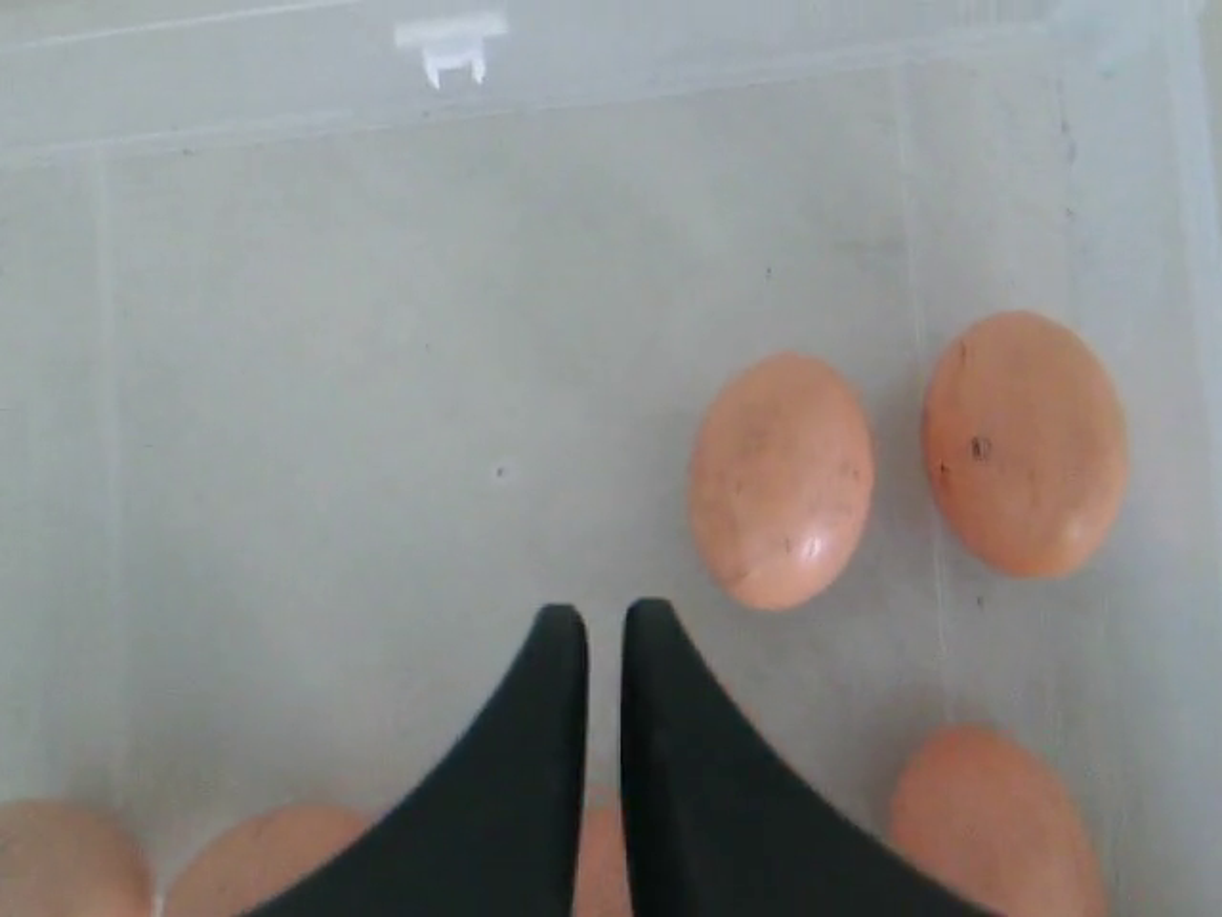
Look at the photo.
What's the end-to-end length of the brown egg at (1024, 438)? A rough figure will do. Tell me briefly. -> Somewhere around 6 centimeters.
